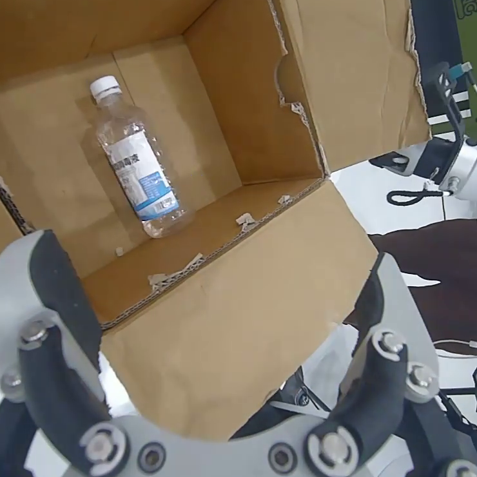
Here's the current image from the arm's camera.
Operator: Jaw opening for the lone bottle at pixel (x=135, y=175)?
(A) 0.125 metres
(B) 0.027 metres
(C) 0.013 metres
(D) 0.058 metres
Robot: (D) 0.058 metres
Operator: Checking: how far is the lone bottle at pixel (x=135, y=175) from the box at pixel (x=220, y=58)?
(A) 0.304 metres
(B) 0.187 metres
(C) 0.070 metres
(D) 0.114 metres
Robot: (B) 0.187 metres
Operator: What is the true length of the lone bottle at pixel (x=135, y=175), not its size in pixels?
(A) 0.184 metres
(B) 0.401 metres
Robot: (A) 0.184 metres
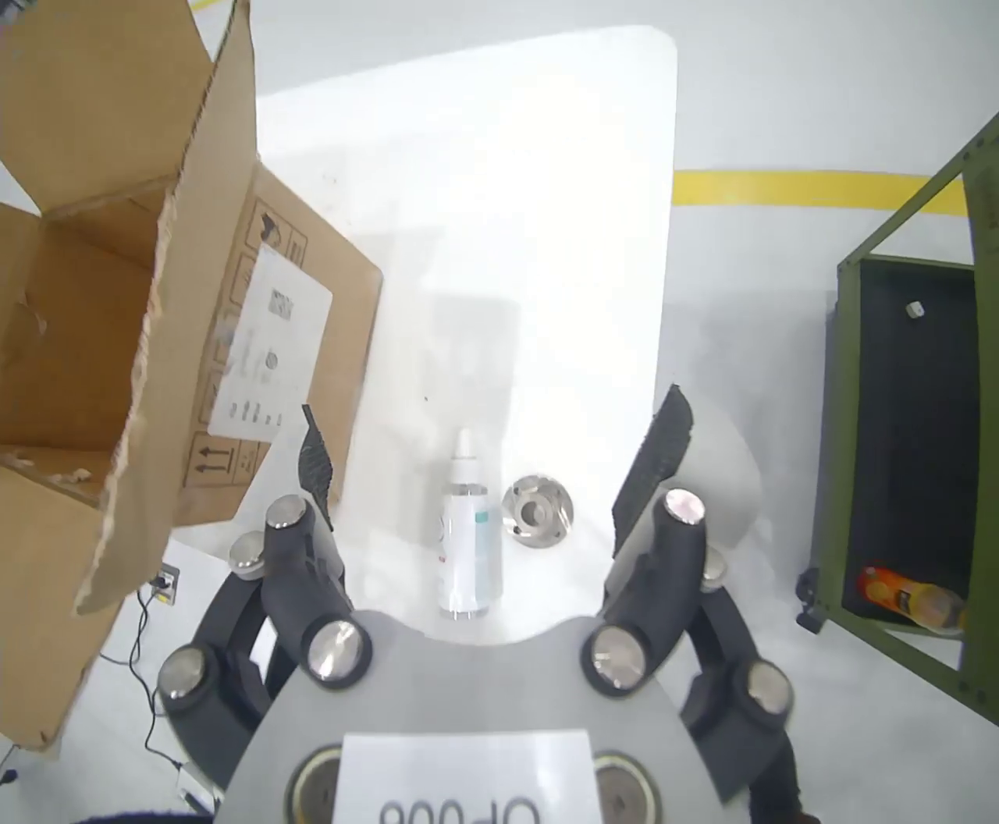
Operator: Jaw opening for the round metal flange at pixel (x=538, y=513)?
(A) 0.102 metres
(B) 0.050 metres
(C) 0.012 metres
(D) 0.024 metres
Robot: (B) 0.050 metres
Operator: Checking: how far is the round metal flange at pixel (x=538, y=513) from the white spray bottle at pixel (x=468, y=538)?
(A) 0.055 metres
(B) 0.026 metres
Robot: (A) 0.055 metres
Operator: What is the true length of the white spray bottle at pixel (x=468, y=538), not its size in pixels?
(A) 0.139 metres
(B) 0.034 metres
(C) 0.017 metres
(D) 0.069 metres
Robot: (A) 0.139 metres
